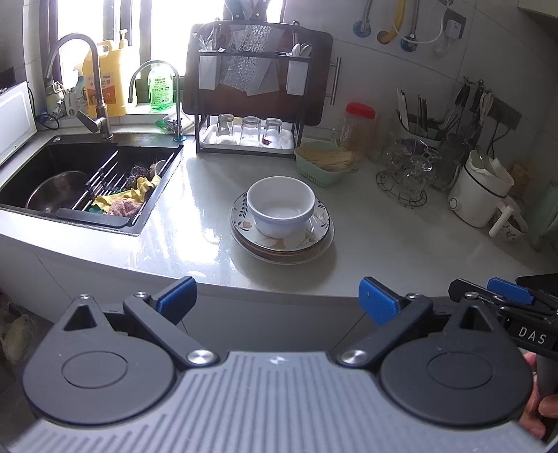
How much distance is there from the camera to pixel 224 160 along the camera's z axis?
2.339 ft

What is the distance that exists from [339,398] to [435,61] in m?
0.971

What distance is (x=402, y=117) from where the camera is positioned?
71.5 centimetres

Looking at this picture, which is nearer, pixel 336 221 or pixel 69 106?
pixel 336 221

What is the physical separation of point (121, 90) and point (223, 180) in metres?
0.569

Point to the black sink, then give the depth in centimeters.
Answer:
(87, 185), 59.1 centimeters

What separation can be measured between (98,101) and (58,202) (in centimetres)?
39.6

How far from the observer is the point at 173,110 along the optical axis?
0.842 metres

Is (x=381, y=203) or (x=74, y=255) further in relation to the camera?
(x=381, y=203)

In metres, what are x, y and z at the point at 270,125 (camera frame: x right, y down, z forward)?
(-0.023, -0.277, 0.741)

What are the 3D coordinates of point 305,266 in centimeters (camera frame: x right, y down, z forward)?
(5.0, 8.8, 47.7)

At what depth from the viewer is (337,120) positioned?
2.691 ft

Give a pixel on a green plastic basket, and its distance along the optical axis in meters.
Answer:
(320, 165), 0.655 meters

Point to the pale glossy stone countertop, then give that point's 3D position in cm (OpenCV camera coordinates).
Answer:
[400, 251], at (27.3, 7.2, 53.8)

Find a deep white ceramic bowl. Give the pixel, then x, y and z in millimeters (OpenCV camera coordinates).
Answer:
[281,206], at (5, -26, 522)

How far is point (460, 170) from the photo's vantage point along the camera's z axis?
65.7 cm

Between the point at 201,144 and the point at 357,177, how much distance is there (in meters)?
0.470

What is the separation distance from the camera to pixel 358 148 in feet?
2.383

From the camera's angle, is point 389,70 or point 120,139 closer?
point 389,70

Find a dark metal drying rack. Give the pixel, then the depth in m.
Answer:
(250, 55), 0.550 m

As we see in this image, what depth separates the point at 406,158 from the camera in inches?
25.47

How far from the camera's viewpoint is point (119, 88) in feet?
2.366
